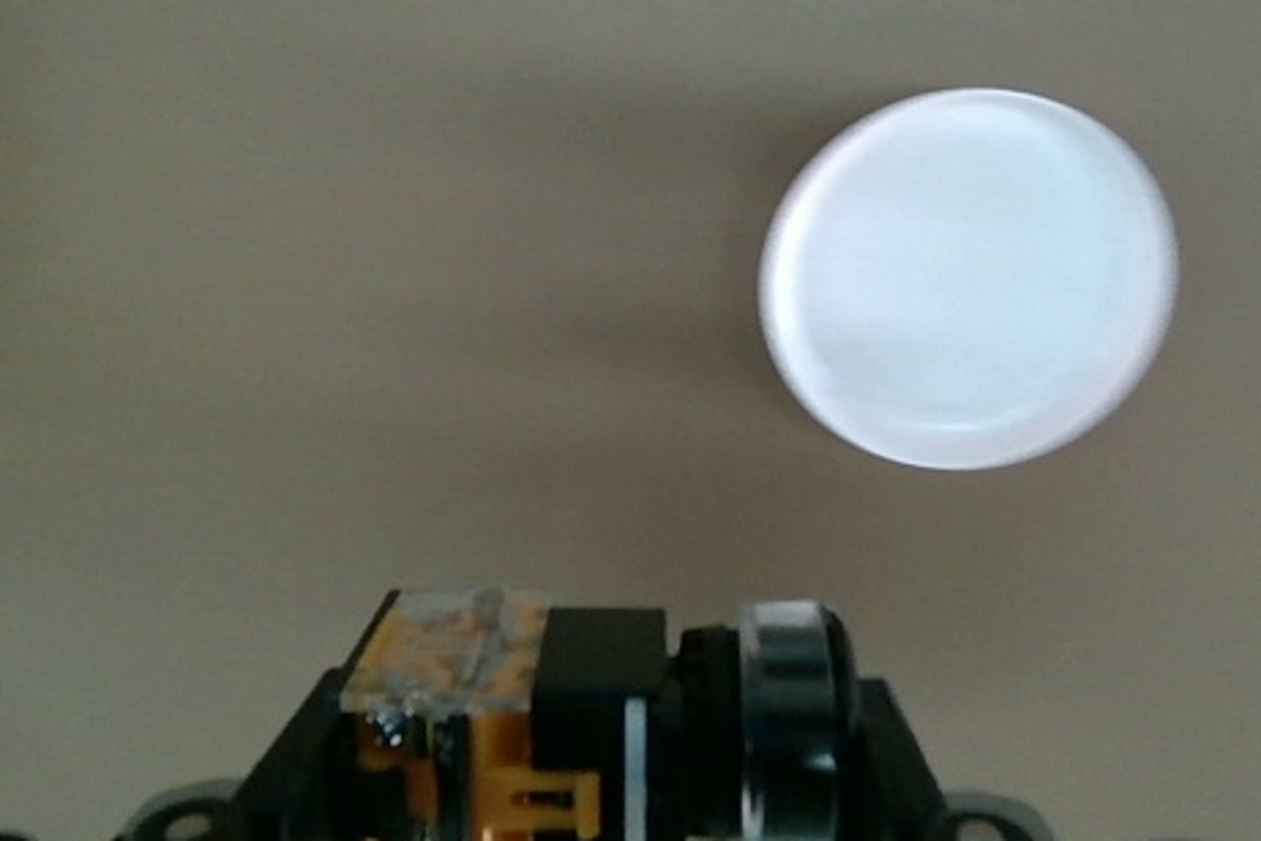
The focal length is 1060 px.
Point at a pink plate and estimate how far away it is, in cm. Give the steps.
Pixel: (967, 282)
Edge pixels: (760, 279), (1177, 279)
Size in the image = 1177 - 760 = 417 px
Real size ≈ 19.4 cm
Depth = focal length × real size / size in the image = 1060 × 19.4 / 417 = 49.3 cm
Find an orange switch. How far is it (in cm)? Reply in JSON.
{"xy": [503, 804], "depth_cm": 12.7}
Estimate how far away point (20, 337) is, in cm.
54.6
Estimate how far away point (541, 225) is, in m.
0.51
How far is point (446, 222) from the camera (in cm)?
51.3
